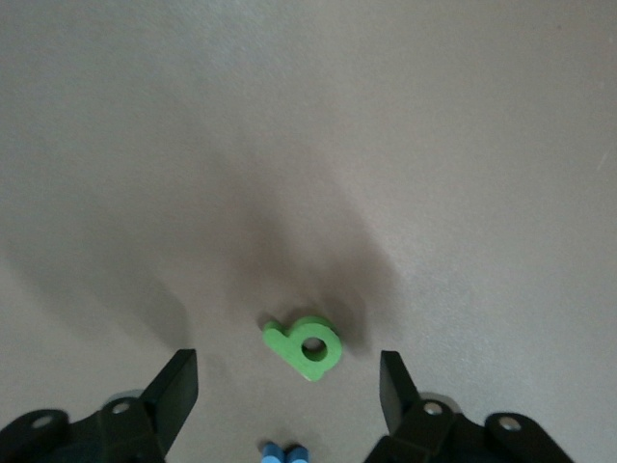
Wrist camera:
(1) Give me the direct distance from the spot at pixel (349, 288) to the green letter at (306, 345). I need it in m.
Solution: 0.031
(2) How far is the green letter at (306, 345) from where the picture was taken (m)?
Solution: 0.163
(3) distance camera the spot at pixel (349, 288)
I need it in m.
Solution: 0.161
